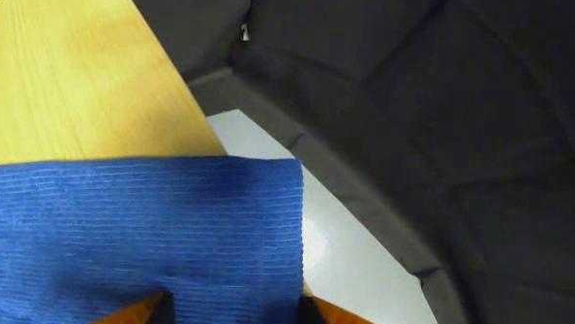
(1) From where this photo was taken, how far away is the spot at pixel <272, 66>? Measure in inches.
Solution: About 27.8in
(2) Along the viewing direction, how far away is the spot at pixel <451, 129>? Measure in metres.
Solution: About 0.536m
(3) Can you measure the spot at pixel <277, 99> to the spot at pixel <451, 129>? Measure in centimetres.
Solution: About 44.2cm
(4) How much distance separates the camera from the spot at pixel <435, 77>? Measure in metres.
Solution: About 0.494m
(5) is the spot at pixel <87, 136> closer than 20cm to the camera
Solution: Yes
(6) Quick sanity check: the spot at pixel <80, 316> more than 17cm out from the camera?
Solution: No
